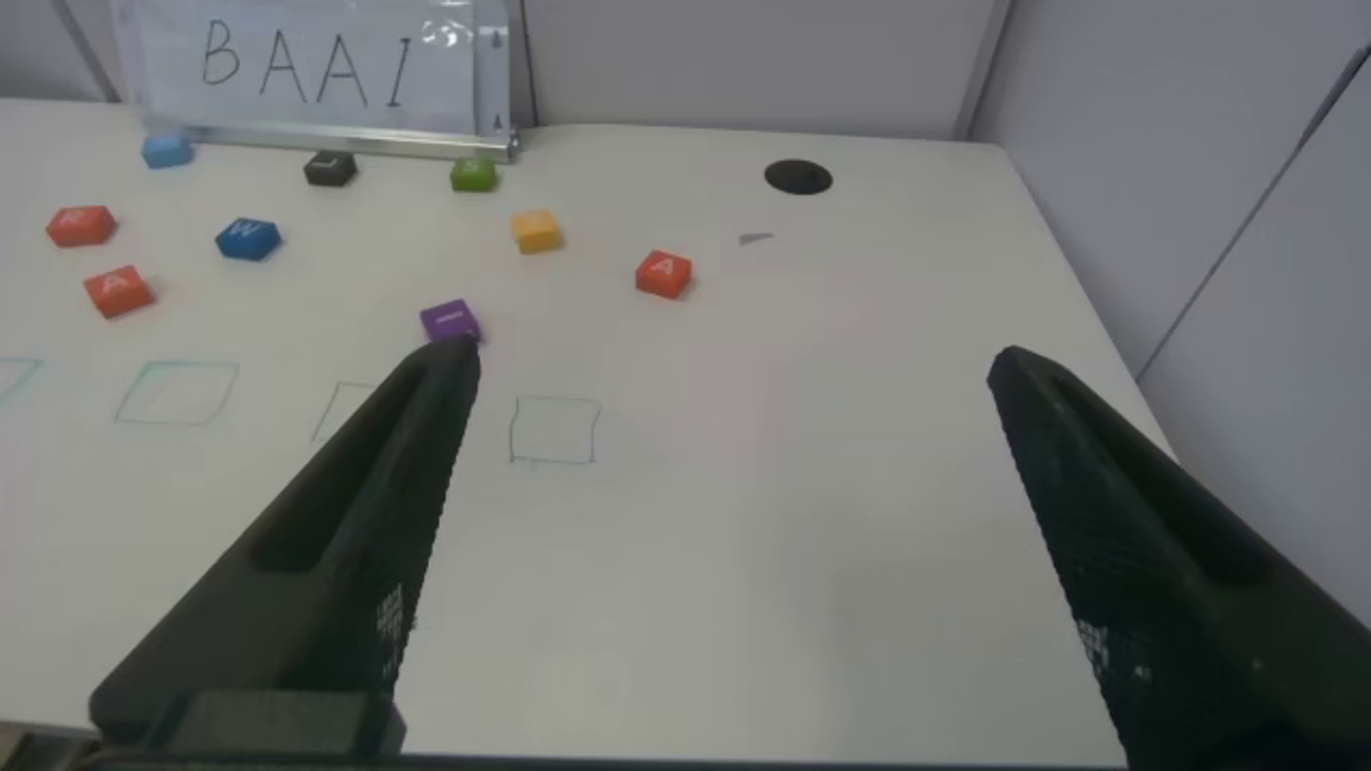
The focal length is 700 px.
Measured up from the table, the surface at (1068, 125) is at 6.2 cm.
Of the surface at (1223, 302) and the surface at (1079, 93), the surface at (1223, 302) is lower.
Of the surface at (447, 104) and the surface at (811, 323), the surface at (447, 104) is higher.
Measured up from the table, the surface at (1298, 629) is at 23.9 cm.
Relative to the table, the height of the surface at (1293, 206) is 12.2 cm.
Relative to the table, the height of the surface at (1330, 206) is 13.3 cm.
